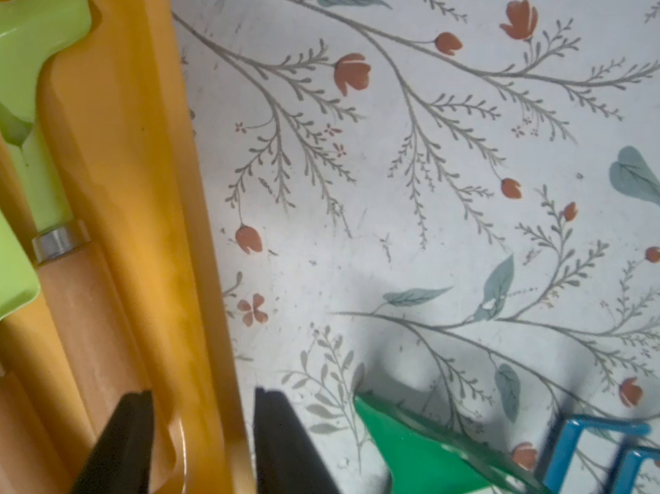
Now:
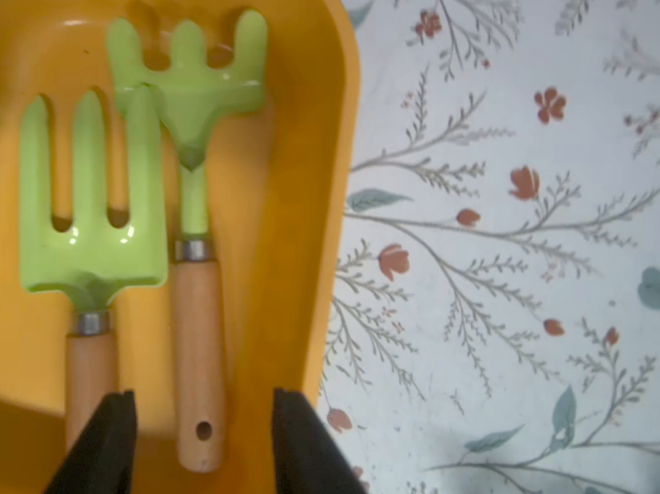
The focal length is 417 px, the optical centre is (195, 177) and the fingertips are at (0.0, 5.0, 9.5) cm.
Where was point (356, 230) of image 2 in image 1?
[316, 26]
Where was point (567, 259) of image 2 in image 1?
[545, 117]
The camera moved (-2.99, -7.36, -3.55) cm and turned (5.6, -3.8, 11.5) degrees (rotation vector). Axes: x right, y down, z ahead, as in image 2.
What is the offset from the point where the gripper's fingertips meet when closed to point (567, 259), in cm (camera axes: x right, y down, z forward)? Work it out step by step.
In image 1: (545, 117)
Lens distortion: small
Corrected for the turn = (545, 117) rotated by (-5.6, 3.8, -11.5) degrees = (572, 82)
Disparity in y = 82 - 259 = -177 px
Pixels from centre = 82 - 177 = -95 px
Depth = (focal length * move down - pixels from centre * move ahead) / disparity = (417 * (-7.36) - (-95) * (-3.55)) / (-177) = (-3069.12 - 337.25) / (-177) = -3406.37 / (-177) = 19.2 cm
Right of the camera ≈ 17.2 cm
Down from the camera ≈ 3.6 cm
From the fingertips = (right, down, depth) - fingertips = (17.2, 3.6, 19.2) - (0.0, 5.0, 9.5) = (17.2, -1.4, 9.7) cm
Would closing now pinch that exact spot? no
